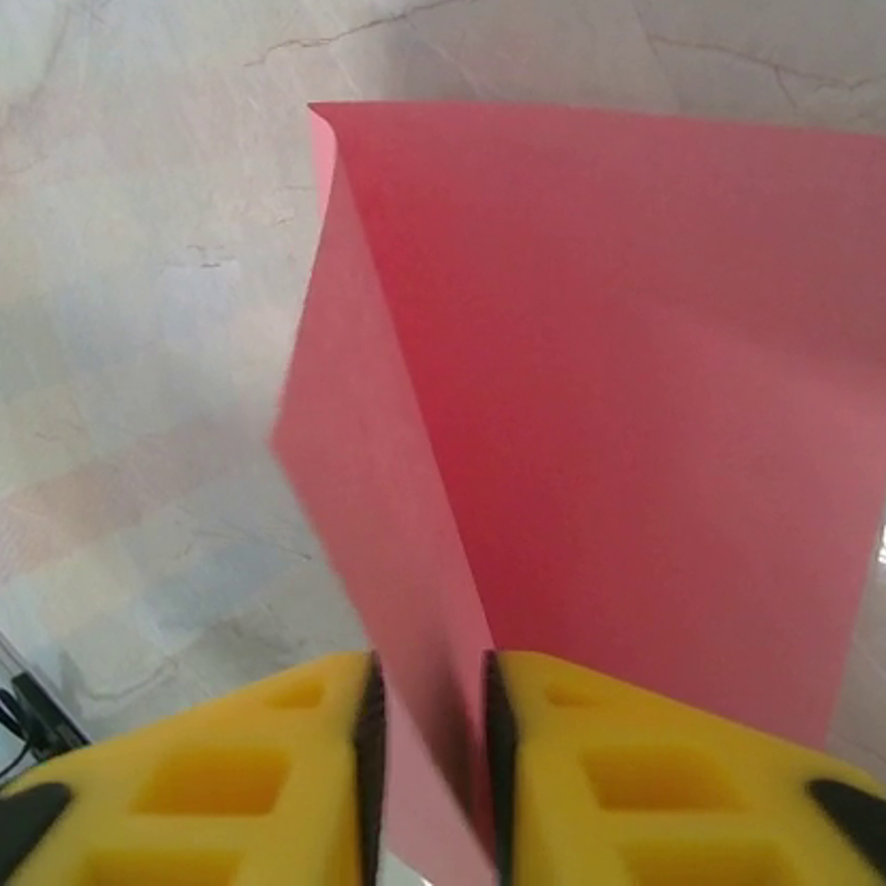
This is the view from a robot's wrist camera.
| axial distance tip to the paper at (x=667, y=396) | 4 cm |
